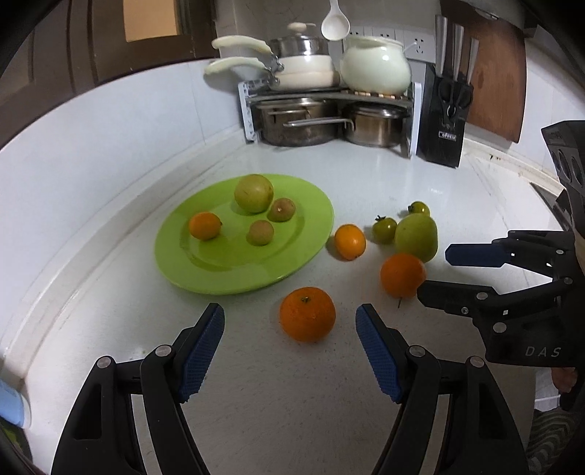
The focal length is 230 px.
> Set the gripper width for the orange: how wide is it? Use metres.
0.040
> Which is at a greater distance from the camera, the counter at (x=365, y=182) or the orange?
counter
